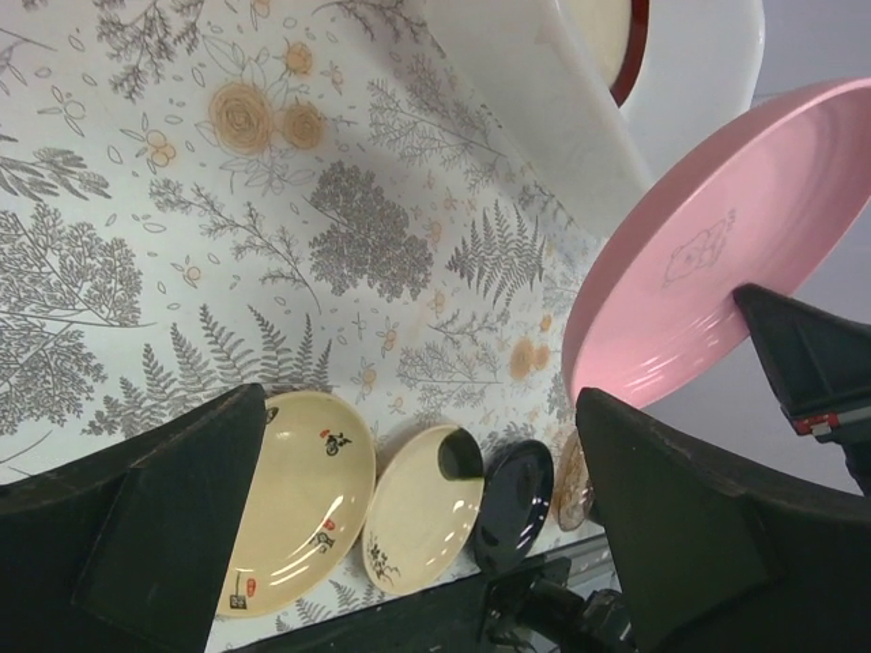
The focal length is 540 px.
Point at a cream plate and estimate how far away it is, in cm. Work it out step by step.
Pixel: (422, 516)
Edges: (396, 594), (452, 425)
Apparent size = √((452 − 396)² + (594 − 425)²) = 178 px
Actual size ≈ 15.1 cm
Depth = focal length × actual size / apparent size = 540 × 15.1 / 178 = 45.8 cm
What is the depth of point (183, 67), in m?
0.277
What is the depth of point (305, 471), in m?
0.378
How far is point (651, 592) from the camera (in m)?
0.100
